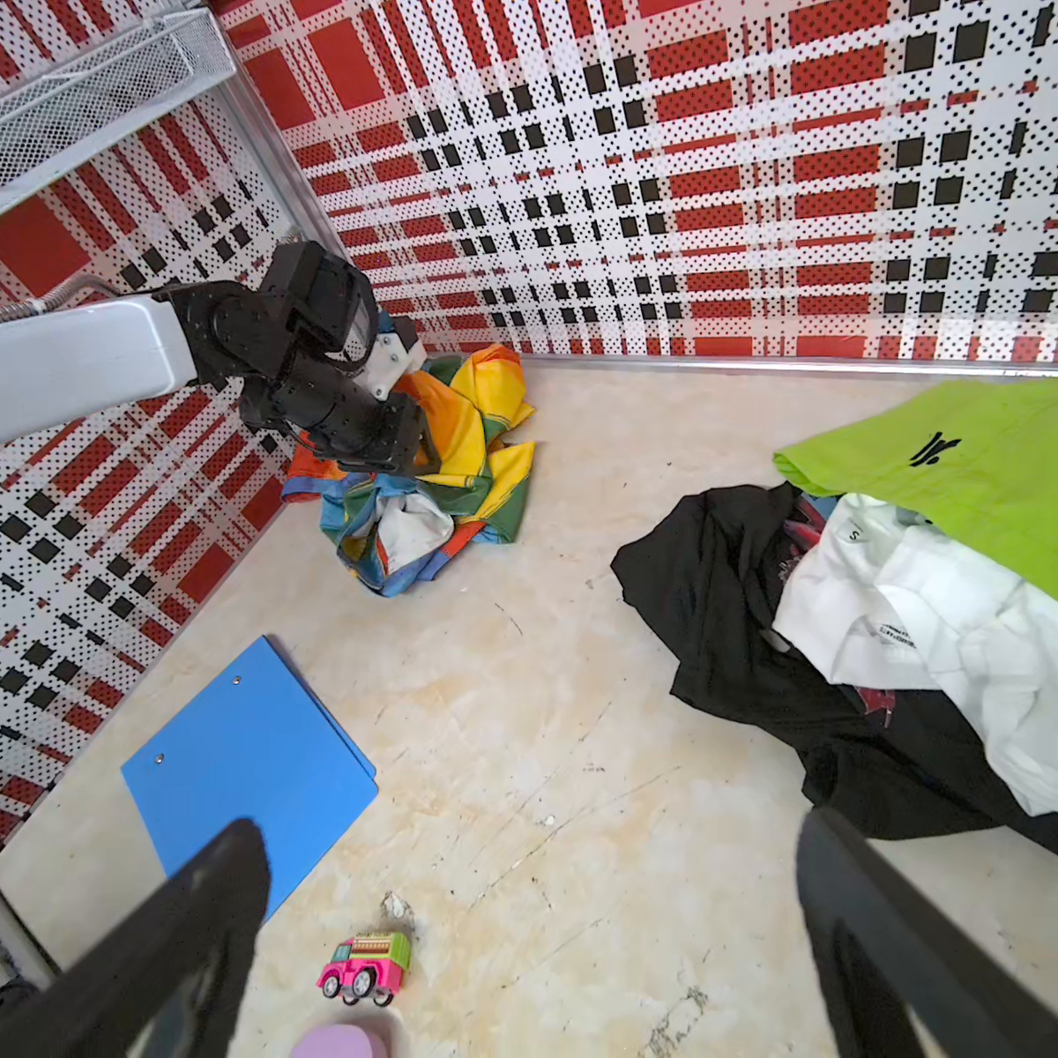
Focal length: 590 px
The nearer to the camera, of the pink toy car and the blue folder, is the pink toy car.
Judging from the image, the pink toy car is about 51 mm long.
